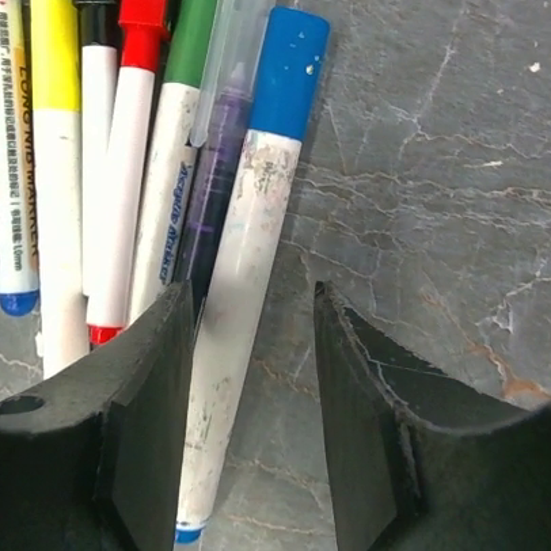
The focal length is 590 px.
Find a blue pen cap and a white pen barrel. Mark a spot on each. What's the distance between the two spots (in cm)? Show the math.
Blue pen cap: at (293, 52), depth ≈ 14.6 cm
White pen barrel: at (168, 156), depth ≈ 15.4 cm
Difference in the image plane ≈ 4.1 cm
Depth difference = 15.4 − 14.6 = 0.8 cm
Total distance = √(difference in the image plane² + depth difference²) = √(4.1² + 0.8²) = 4.2 cm
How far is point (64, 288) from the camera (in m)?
0.159
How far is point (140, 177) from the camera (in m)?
0.156
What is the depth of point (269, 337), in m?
0.165
